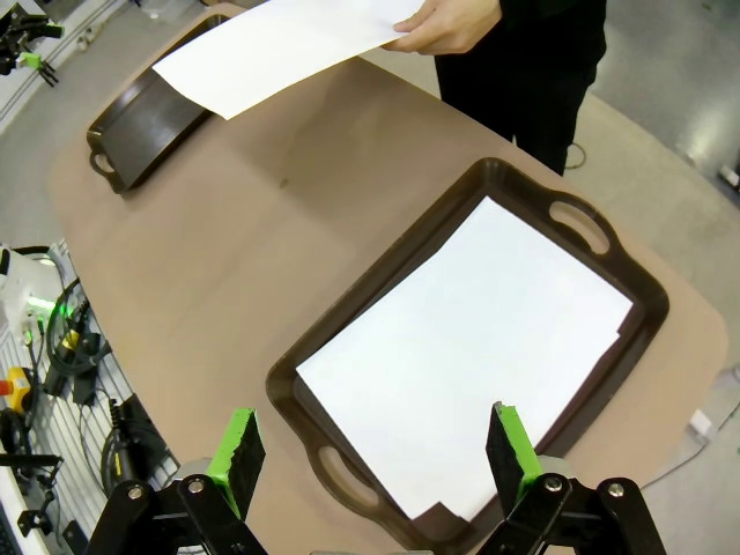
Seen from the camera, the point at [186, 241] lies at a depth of fifty-seven centimetres.
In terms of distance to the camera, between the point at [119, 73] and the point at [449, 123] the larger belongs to the point at [119, 73].
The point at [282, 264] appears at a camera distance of fifty-three centimetres.
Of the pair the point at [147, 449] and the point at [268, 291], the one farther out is the point at [147, 449].
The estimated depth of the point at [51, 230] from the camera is one hundred ninety-nine centimetres.
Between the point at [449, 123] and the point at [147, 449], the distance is seventy-three centimetres.
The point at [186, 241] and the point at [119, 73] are two hundred seventy-nine centimetres apart.
